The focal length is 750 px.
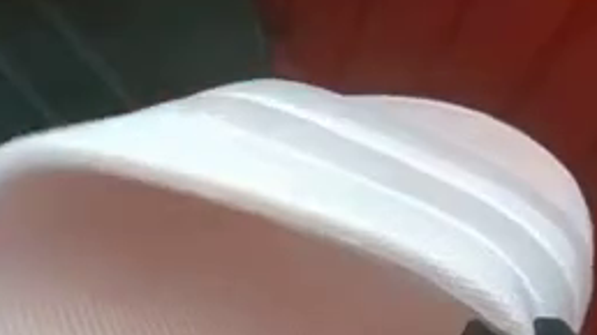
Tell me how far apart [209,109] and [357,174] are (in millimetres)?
35

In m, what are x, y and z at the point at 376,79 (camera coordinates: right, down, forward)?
(0.033, -0.036, 0.311)

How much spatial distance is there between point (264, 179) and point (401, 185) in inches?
0.99

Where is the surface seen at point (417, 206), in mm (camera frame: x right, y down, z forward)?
(21, 7, 130)

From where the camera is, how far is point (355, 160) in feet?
0.47

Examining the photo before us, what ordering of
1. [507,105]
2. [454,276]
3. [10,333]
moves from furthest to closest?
[507,105] → [10,333] → [454,276]

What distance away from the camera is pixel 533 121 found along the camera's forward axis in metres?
0.26

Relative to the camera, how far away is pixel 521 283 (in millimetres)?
114

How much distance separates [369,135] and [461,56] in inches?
5.10

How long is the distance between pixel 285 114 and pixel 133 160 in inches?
1.39

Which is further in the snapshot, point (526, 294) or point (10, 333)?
point (10, 333)

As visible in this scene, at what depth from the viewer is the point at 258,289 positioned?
157 millimetres

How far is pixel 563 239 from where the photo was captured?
0.14 m

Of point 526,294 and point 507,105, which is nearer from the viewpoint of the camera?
point 526,294

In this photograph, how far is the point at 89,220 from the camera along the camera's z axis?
155mm

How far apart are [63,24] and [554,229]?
19.8 cm

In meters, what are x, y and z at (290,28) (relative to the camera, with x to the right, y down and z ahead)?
(-0.001, -0.058, 0.331)

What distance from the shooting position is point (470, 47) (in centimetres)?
26.4

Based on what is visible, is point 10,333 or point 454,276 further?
point 10,333

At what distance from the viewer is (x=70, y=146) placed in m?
0.14

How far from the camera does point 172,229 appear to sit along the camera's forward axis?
0.16 m

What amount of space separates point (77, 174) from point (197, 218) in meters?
0.02

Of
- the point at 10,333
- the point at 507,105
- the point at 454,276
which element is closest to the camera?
the point at 454,276
